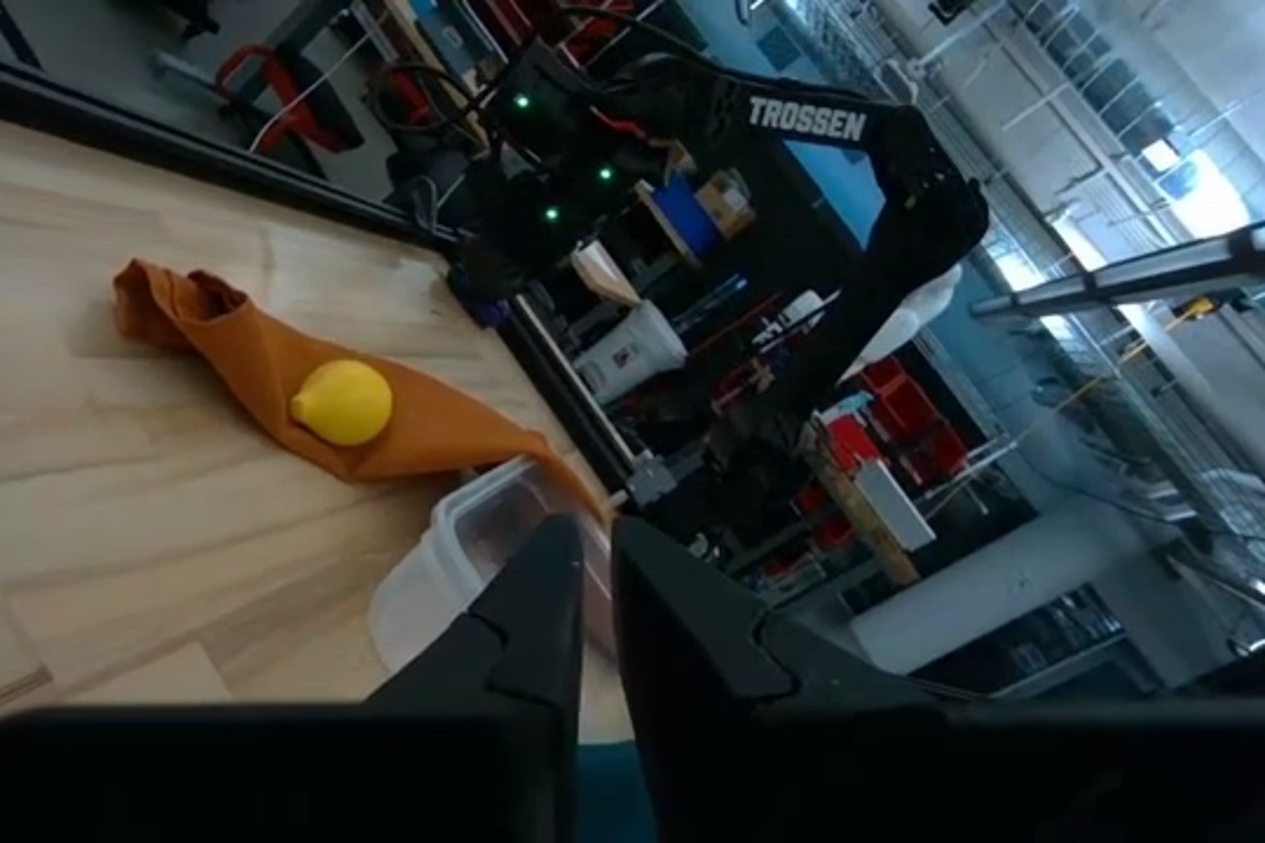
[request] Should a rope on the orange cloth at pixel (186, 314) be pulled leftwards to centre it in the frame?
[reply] No.
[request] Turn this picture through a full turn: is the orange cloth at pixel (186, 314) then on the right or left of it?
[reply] Left.
